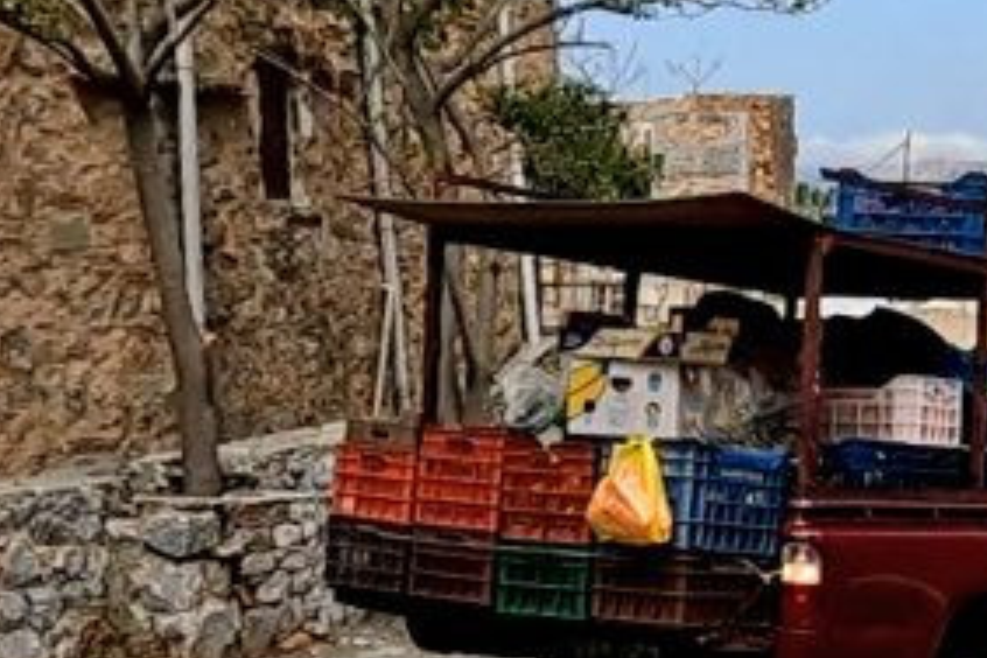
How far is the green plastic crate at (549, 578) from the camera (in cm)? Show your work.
Endpoints: (492, 584), (591, 584)
Real span ~ 33.3 cm
Apparent span = 591 - 492 = 99 px
Focal length ~ 2490 px
Distance = focal length * real span / apparent span = 2490 * 33.3 / 99 = 837.5 cm
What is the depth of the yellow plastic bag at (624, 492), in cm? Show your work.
Endpoints: (633, 436), (633, 547)
Real span ~ 36.7 cm
Apparent span = 547 - 436 = 111 px
Distance = focal length * real span / apparent span = 2490 * 36.7 / 111 = 823.3 cm
